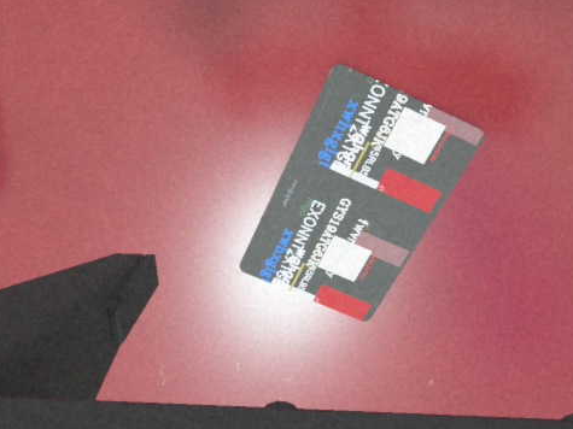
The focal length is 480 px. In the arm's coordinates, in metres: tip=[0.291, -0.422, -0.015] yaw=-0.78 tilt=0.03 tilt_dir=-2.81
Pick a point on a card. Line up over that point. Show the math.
Card: at (358, 193)
Going straight down, the gripper lands at: (378, 175)
Error right in the image ≈ -0.006 m
Error up in the image ≈ -0.008 m
Image right, in the arm's axes = (cos(yaw), sin(yaw)) = (cos(-0.78), sin(-0.78)) = (0.711, -0.703)
Image up, in the arm's axes = (-sin(yaw), cos(yaw)) = (0.703, 0.711)
Move = error right × image right + error up × image up = -0.006 × (0.711, -0.703) + (-0.008) × (0.703, 0.711) = (-0.010, -0.001) m
Target = tip + move = (0.291, -0.422) + (-0.010, -0.001) = (0.281, -0.423) m
Distance to move = √((-0.010)² + (-0.001)²) = 0.010 m
Lined up already (within 0.02 m)? 0.010 < 0.02, so yes
